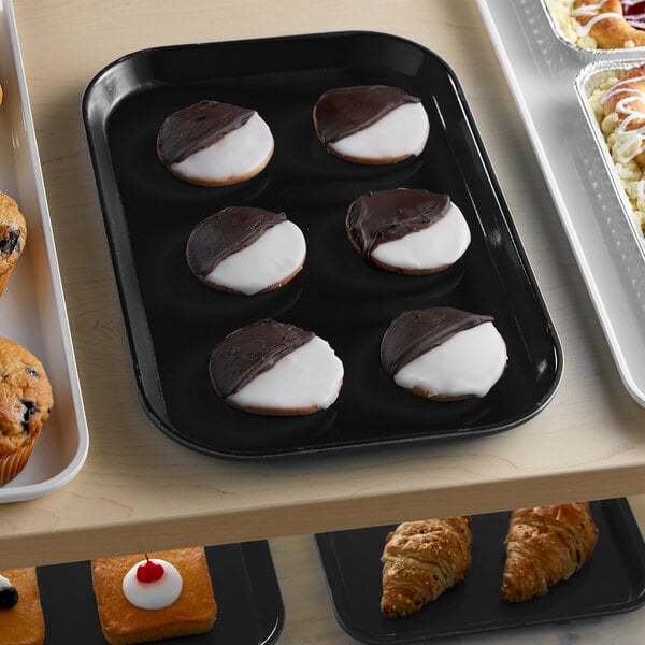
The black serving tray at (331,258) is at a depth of 116 centimeters.
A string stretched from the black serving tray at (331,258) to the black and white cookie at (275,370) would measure 12 centimeters.
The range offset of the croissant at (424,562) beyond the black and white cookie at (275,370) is 24 centimeters.
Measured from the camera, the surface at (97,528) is 100 centimeters away.
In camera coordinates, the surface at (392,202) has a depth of 117 centimeters.
